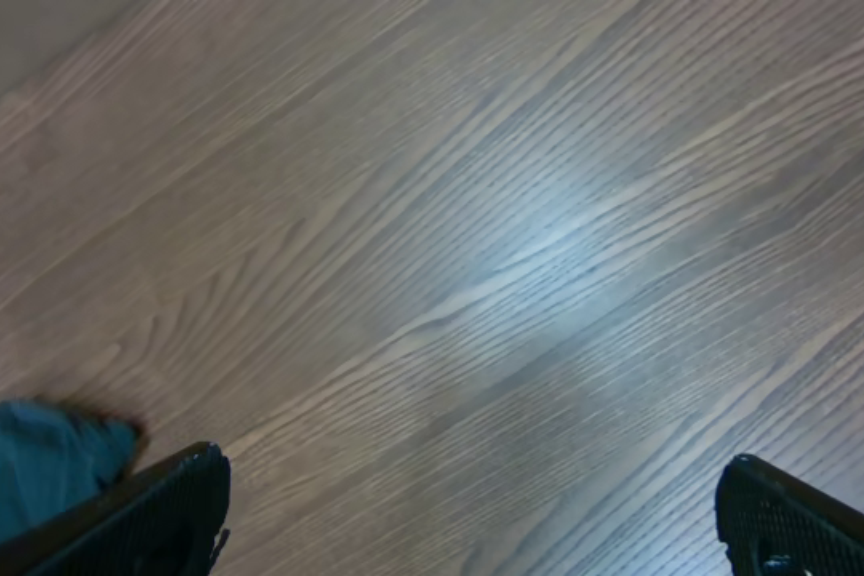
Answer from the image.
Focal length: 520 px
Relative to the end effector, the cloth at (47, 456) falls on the left.
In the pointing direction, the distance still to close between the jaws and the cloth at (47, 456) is 0.214 m.
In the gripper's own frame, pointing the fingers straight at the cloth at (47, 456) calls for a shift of 0.317 m to the left and 0.205 m down.
